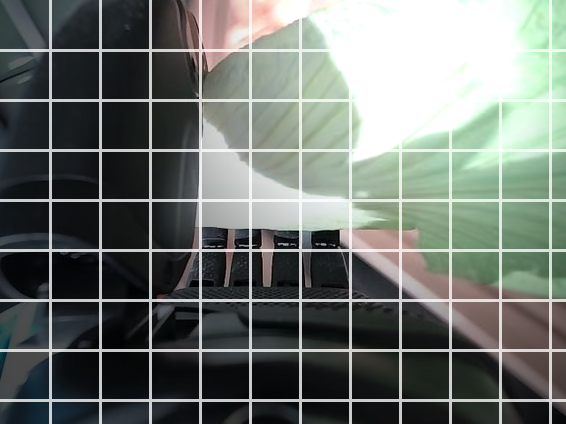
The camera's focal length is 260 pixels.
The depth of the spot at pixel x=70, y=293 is 44mm.
